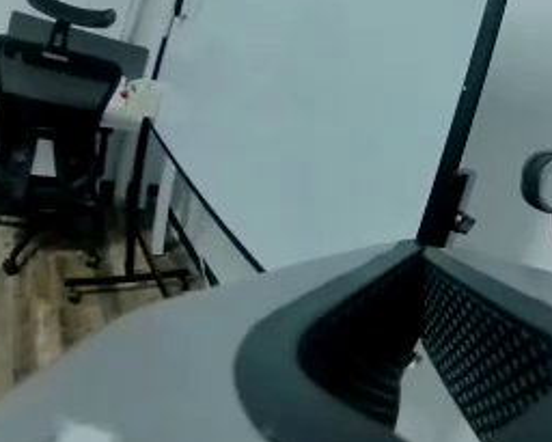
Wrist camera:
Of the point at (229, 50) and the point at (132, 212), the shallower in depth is the point at (229, 50).
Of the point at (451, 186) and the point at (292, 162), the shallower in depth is the point at (451, 186).
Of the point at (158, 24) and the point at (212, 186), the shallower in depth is the point at (212, 186).
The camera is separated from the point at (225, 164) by 29.2 inches.
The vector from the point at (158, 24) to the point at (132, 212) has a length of 47.9 inches.
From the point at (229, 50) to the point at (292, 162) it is 14.9 inches.
